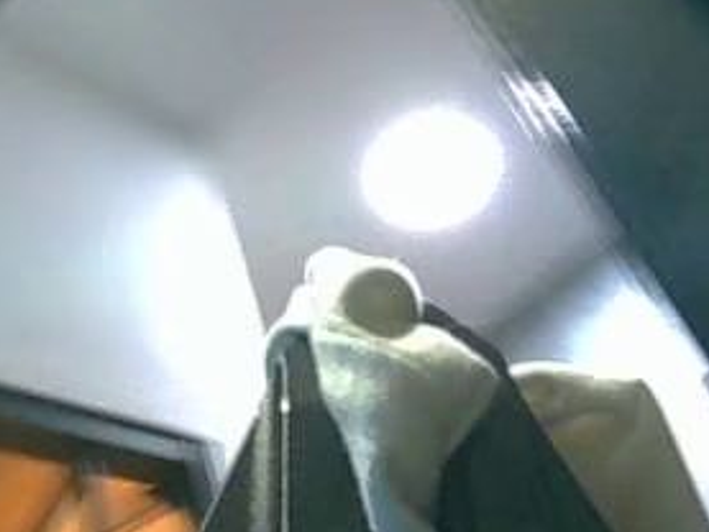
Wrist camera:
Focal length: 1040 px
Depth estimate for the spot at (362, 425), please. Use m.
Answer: 0.085 metres
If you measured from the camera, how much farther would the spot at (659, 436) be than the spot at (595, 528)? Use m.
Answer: 0.026 metres
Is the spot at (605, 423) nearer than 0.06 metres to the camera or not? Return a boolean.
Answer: false
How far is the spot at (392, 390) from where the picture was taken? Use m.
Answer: 0.087 metres
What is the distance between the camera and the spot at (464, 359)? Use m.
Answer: 0.091 metres
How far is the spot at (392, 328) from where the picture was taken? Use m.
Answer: 0.098 metres
